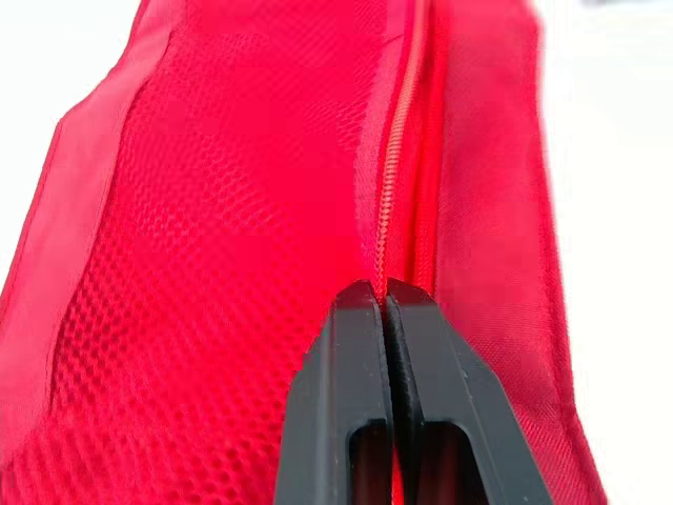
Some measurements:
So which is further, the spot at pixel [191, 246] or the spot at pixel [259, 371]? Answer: spot at pixel [191, 246]
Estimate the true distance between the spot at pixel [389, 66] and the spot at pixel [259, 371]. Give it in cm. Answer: 10.2
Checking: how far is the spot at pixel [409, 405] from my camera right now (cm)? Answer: 6.0
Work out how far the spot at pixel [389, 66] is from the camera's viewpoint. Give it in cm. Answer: 13.4
